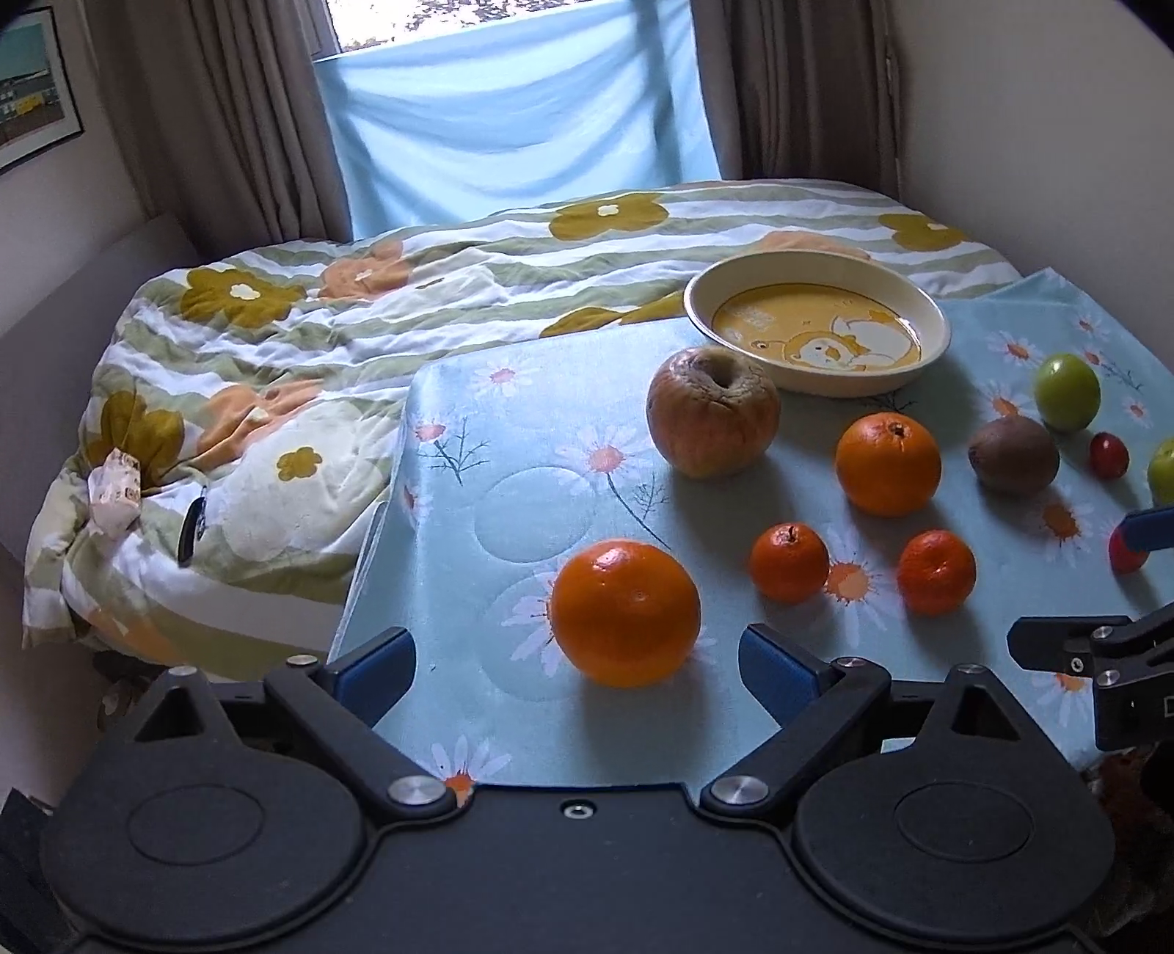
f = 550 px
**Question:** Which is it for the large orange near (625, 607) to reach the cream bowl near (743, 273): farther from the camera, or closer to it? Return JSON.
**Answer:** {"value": "farther"}

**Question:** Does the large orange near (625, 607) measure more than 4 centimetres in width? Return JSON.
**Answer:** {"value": true}

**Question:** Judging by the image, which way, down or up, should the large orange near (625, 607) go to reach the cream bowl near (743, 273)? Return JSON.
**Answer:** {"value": "up"}

